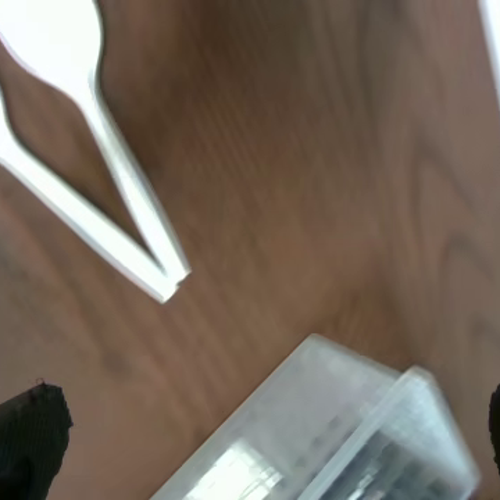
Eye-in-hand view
<question>Tell me which way, left or right, the TCP should go for the white utensil handle at pixel 78,213.</question>
<answer>left</answer>
<question>Tool tip moves 20 centimetres along its heading. Still short of the white utensil handle at pixel 78,213 afterwards? True or false?</question>
<answer>false</answer>
